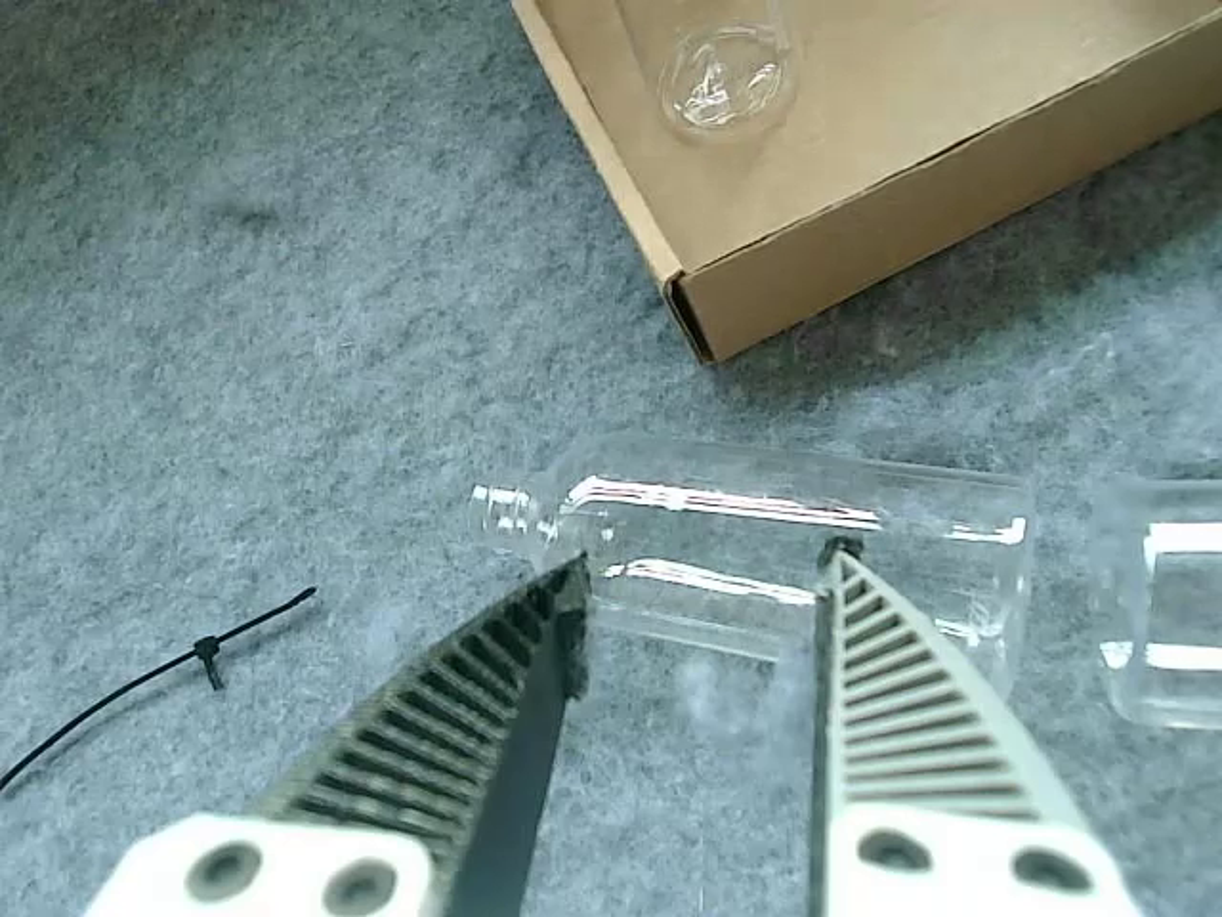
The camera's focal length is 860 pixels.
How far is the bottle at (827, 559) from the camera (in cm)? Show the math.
Physical span ≈ 12.8 cm
Edges: (471, 507), (1026, 588)
Span in pixels = √((1026 − 471)² + (588 − 507)²) = 561 px
Distance = focal length × physical span / span in pixels = 860 × 12.8 / 561 = 19.6 cm
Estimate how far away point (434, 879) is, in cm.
7.4
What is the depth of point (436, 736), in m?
0.10
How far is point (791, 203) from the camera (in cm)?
21.6
